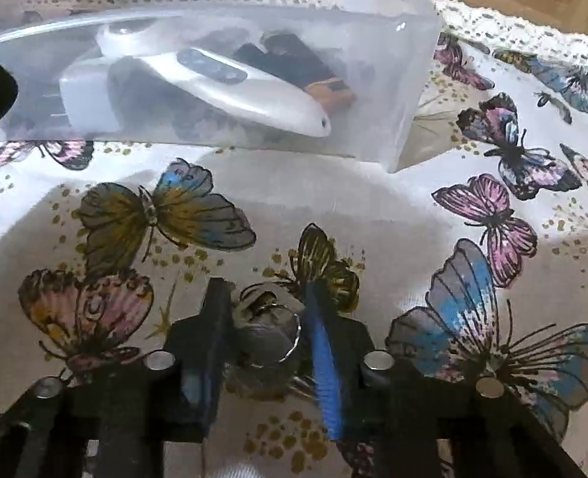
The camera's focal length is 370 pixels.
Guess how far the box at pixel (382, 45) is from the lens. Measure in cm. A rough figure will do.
About 11 cm
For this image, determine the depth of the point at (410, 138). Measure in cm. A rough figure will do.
About 18 cm
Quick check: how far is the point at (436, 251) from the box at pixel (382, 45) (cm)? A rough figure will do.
About 8 cm
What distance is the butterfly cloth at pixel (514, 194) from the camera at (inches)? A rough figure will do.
About 6 in
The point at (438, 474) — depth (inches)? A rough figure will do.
About 2 in
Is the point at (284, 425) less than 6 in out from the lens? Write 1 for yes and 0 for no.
1
